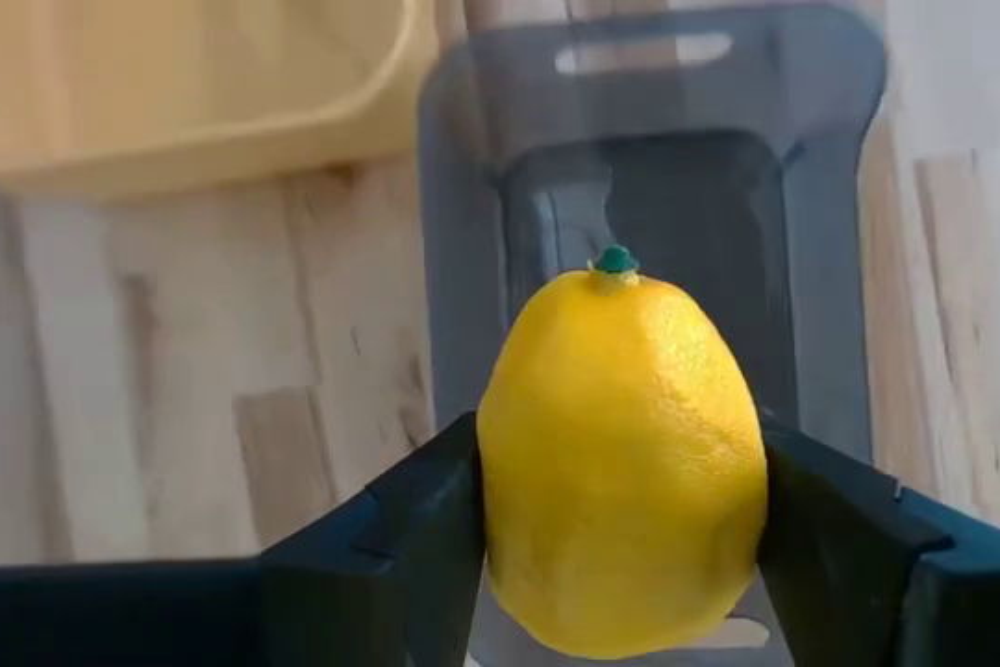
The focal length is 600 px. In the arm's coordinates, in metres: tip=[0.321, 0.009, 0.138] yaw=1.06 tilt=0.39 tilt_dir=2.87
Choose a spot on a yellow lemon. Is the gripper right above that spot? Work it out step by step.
Yellow lemon: at (625, 462)
Spot straight below the gripper: (628, 439)
Error right in the image ≈ 0.000 m
Error up in the image ≈ 0.001 m
Image right, in the arm's axes = (cos(yaw), sin(yaw)) = (cos(1.06), sin(1.06)) = (0.489, 0.872)
Image up, in the arm's axes = (-sin(yaw), cos(yaw)) = (-0.872, 0.489)
Move = error right × image right + error up × image up = 0.000 × (0.489, 0.872) + 0.001 × (-0.872, 0.489) = (-0.001, 0.000) m
Goal = tip + move = (0.321, 0.009) + (-0.001, 0.000) = (0.320, 0.009) m
Length of the move = √((-0.001)² + 0.000²) = 0.001 m
Lined up (within 0.02 m)? 0.001 < 0.02, so yes
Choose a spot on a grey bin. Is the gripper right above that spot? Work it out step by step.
Grey bin: at (650, 221)
Spot straight below the gripper: (628, 439)
Error right in the image ≈ 0.009 m
Error up in the image ≈ 0.072 m
Image right, in the arm's axes = (cos(yaw), sin(yaw)) = (cos(1.06), sin(1.06)) = (0.489, 0.872)
Image up, in the arm's axes = (-sin(yaw), cos(yaw)) = (-0.872, 0.489)
Move = error right × image right + error up × image up = 0.009 × (0.489, 0.872) + 0.072 × (-0.872, 0.489) = (-0.058, 0.043) m
Goal = tip + move = (0.321, 0.009) + (-0.058, 0.043) = (0.263, 0.052) m
Length of the move = √((-0.058)² + 0.043²) = 0.072 m
Lined up (within 0.02 m)? 0.072 ≥ 0.02, so no
